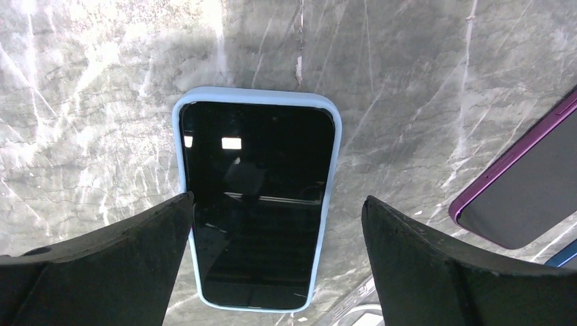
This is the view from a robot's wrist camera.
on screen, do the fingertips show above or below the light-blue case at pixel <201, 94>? below
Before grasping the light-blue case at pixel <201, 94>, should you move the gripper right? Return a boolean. false
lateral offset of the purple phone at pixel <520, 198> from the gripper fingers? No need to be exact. 15 centimetres to the right
